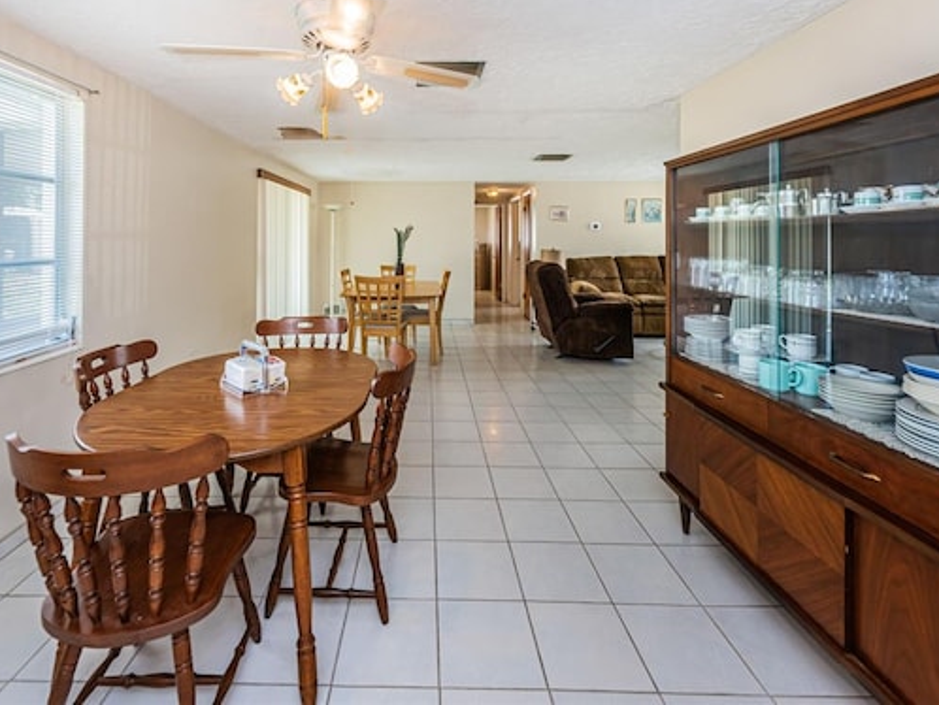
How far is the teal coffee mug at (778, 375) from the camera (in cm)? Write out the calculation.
Endpoints: (757, 376), (795, 376)
True size ≈ 12.9 cm
Size in pixels = 795 - 757 = 38 px
Focal length ≈ 530 px
Depth = focal length * true size / size in pixels = 530 * 12.9 / 38 = 179.9 cm
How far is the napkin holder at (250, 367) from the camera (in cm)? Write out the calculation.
Endpoints: (220, 378), (287, 378)
True size ≈ 23.8 cm
Size in pixels = 287 - 220 = 67 px
Depth = focal length * true size / size in pixels = 530 * 23.8 / 67 = 188.3 cm
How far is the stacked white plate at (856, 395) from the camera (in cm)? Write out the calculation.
Endpoints: (821, 390), (895, 405)
True size ≈ 21.1 cm
Size in pixels = sqrt((895 - 821)^2 + (405 - 390)^2) = 76 px
Depth = focal length * true size / size in pixels = 530 * 21.1 / 76 = 147.1 cm
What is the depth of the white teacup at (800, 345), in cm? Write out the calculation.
Endpoints: (780, 346), (816, 346)
True size ≈ 12.3 cm
Size in pixels = 816 - 780 = 36 px
Depth = focal length * true size / size in pixels = 530 * 12.3 / 36 = 181.1 cm
